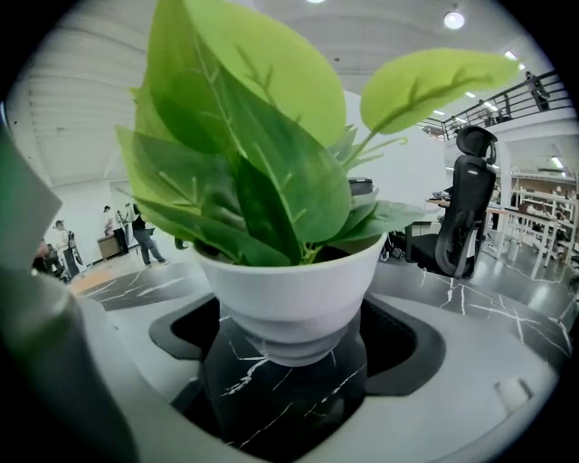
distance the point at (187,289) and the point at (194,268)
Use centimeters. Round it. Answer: 7
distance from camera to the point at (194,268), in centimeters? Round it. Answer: 23
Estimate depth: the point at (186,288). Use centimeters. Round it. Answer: 17
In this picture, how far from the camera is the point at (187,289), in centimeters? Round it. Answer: 17
